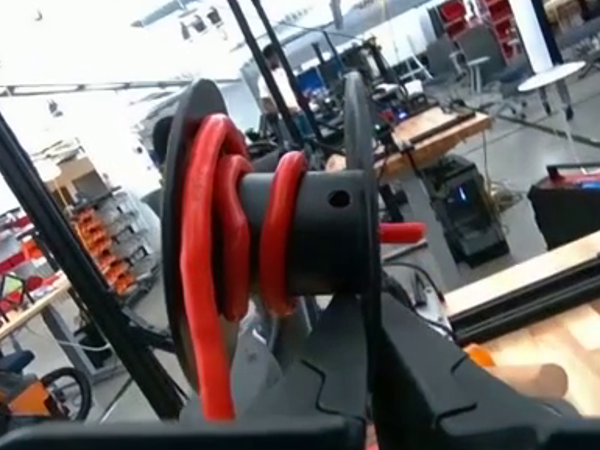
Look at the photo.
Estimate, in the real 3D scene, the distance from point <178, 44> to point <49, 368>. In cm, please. I'd say 341.0cm.
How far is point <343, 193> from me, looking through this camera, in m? Somewhere near 0.118m.
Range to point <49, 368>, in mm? 3606mm from the camera.
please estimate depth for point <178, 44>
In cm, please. It's 531.3cm away.
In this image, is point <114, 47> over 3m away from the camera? Yes.
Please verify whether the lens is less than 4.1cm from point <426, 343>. No.
